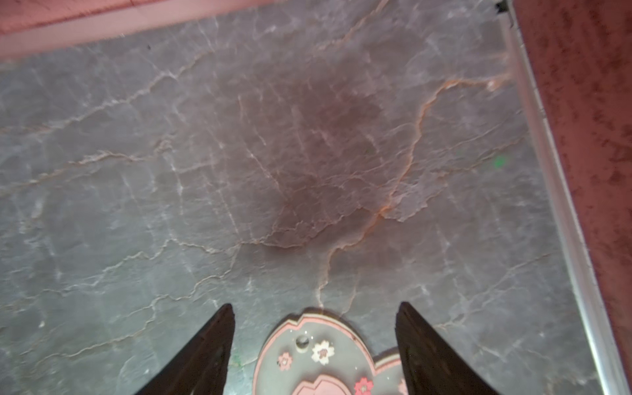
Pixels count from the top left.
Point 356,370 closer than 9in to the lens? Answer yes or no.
yes

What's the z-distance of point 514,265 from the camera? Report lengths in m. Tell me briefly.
The depth of point 514,265 is 0.126m.

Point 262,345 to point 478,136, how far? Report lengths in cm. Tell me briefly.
A string stretched from point 262,345 to point 478,136 would measure 16.7cm.

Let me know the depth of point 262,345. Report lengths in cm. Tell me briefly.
The depth of point 262,345 is 12.0cm.

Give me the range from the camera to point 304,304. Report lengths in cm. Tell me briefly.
Relative to the camera, point 304,304 sits at a depth of 12.2cm.

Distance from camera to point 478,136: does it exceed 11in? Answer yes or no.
no

